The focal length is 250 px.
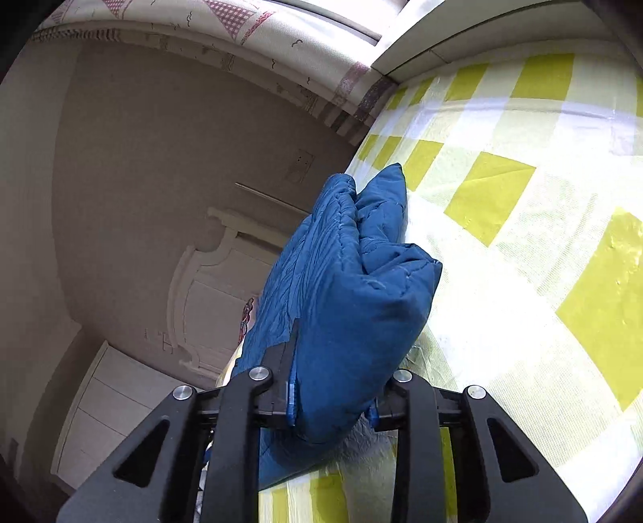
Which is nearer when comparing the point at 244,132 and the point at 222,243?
the point at 244,132

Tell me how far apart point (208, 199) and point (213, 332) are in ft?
3.17

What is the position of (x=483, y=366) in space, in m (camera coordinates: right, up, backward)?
(0.074, -0.046, -0.091)

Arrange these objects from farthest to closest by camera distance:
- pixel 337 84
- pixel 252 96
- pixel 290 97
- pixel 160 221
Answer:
pixel 160 221 → pixel 252 96 → pixel 290 97 → pixel 337 84

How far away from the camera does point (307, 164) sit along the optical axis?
1153 millimetres

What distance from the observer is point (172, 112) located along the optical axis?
919 mm

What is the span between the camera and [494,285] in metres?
0.10

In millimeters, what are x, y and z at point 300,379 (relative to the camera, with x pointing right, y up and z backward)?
(-8, -41, -84)

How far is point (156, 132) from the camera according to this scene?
960mm

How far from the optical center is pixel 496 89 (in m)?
0.12

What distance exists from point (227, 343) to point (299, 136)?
1487 millimetres

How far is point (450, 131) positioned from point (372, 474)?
273 mm

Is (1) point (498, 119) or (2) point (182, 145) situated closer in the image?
(1) point (498, 119)

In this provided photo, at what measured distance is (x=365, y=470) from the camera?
0.404 feet

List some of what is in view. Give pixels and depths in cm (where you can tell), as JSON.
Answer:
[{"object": "cover", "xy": [522, 282], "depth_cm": 8.6}, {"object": "jacket", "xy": [353, 290]}]

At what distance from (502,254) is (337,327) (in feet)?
0.30

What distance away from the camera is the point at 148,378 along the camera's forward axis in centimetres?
190.0

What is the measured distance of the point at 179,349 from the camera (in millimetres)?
1779
